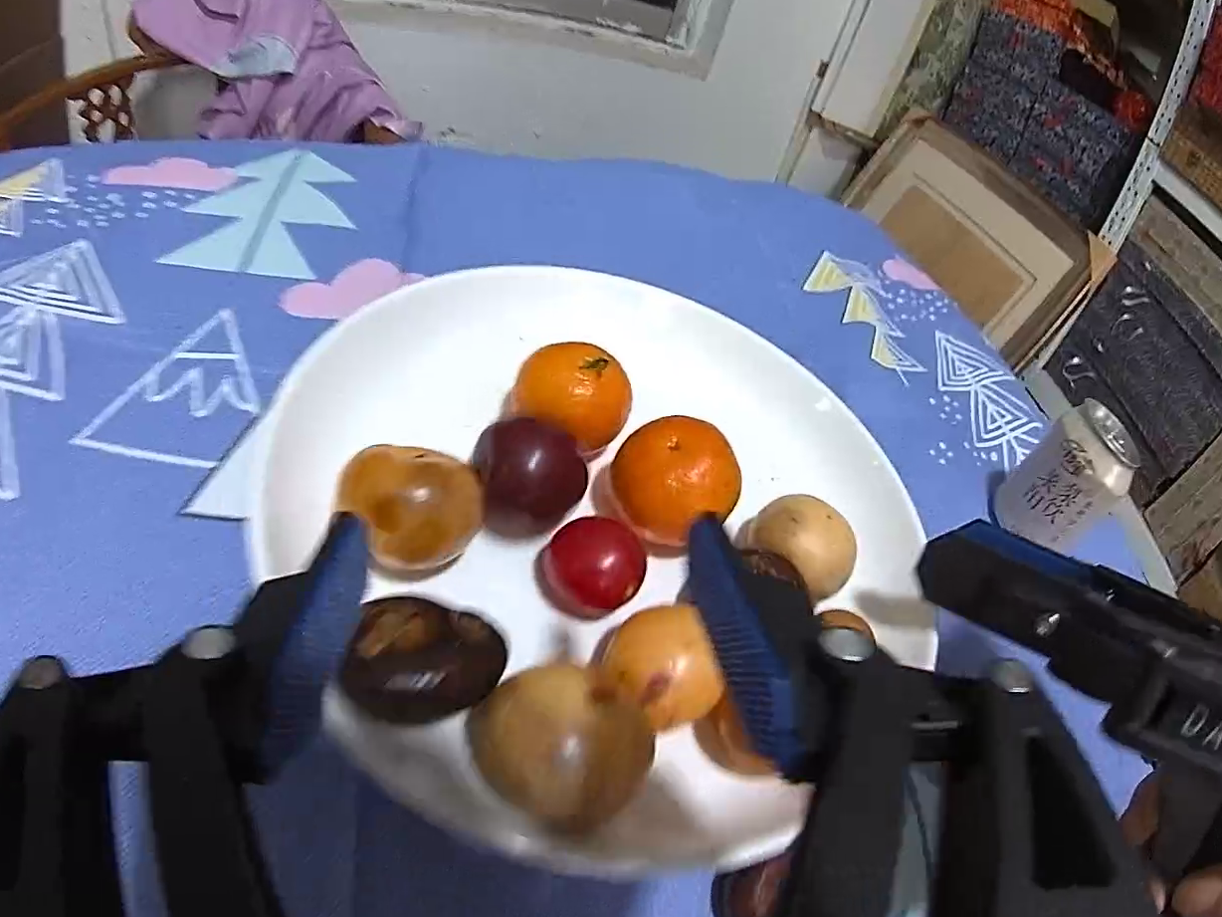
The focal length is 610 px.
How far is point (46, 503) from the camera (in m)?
0.173
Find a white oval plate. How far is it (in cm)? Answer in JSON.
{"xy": [422, 368], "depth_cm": 24.8}
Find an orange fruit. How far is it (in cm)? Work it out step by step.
Position in the image: (576, 386)
Opposite edges: (524, 362), (626, 419)
Size in pixels = √((626 - 524)² + (419 - 362)²) = 117 px
Actual size ≈ 4.4 cm
Depth = focal length · actual size / size in pixels = 610 · 4.4 / 117 = 22.9 cm
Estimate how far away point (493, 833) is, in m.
0.109
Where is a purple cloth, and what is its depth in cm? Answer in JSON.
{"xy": [284, 54], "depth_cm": 75.6}
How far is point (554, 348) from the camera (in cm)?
23.2
